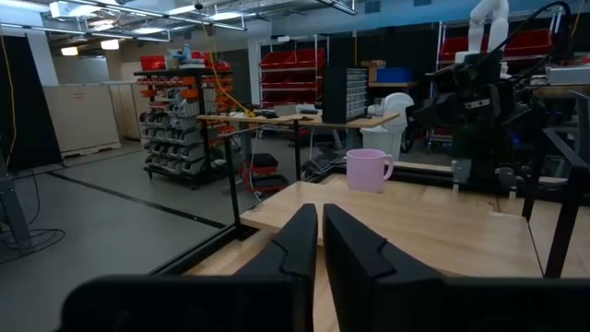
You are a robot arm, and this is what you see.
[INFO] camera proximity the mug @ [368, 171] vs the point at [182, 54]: the mug @ [368, 171]
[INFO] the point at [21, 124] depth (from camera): 3.61 m
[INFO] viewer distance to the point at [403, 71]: 3.62 m
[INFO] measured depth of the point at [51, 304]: 1.55 m
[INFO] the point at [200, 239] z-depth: 2.15 m
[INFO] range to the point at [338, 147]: 3.51 m
